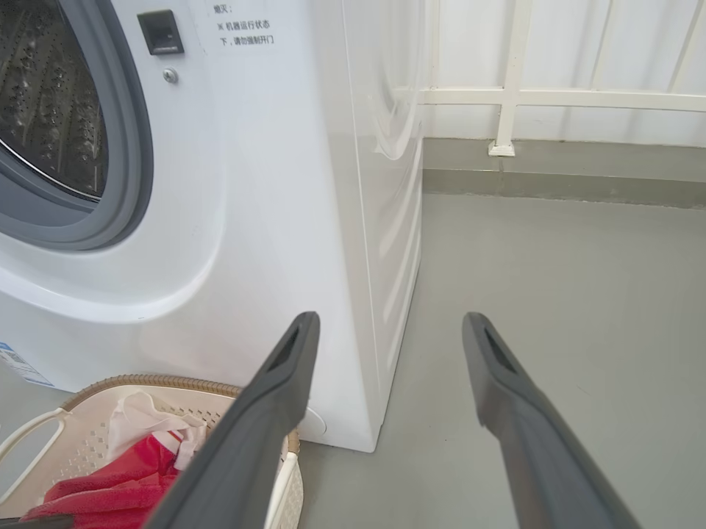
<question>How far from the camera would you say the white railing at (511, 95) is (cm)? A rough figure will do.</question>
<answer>The depth is 98 cm.</answer>
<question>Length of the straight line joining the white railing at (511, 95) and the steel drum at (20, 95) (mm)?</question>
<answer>approx 1036 mm</answer>
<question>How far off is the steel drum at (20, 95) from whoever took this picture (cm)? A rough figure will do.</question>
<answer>It's about 56 cm away.</answer>
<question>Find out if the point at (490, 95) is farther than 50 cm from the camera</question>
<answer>yes</answer>
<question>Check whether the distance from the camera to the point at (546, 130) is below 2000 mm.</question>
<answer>yes</answer>
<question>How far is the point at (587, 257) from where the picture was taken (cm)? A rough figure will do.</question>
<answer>The point at (587, 257) sits about 77 cm away.</answer>
